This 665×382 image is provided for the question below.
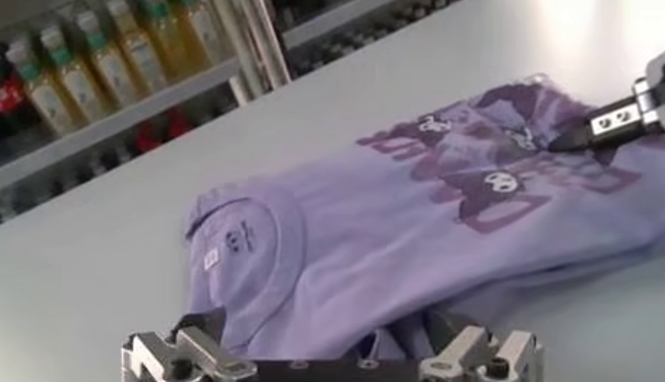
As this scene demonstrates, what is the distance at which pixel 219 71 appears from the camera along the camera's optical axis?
3.492 ft

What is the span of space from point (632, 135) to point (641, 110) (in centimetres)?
1.5

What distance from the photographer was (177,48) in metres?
1.033

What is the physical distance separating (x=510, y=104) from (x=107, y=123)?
0.882 metres

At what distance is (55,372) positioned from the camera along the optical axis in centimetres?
29.7

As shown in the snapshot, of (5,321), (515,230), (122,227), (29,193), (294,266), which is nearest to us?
(515,230)

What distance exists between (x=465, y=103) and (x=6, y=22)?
1226mm

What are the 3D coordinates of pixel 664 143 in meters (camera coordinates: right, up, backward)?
(0.173, 0.024, -0.264)

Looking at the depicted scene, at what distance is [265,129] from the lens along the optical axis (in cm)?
51.6

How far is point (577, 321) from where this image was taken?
23.9cm

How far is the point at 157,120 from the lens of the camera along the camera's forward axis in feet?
3.954

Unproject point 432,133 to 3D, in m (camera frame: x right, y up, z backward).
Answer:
(0.073, 0.042, -0.360)

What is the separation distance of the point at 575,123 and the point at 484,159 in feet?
0.186

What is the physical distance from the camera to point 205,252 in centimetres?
32.5

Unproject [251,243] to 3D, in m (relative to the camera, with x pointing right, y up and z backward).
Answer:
(-0.053, -0.034, -0.307)

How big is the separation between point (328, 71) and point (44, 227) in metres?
0.369

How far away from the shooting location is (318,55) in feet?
4.495

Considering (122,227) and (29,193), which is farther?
(29,193)

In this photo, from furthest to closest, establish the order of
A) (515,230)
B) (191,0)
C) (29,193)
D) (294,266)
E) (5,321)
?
(29,193) → (191,0) → (5,321) → (294,266) → (515,230)

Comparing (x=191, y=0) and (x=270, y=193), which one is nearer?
(x=270, y=193)

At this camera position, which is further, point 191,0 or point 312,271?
point 191,0

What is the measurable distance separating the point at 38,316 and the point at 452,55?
474 mm

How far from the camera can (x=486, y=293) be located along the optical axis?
0.269 m
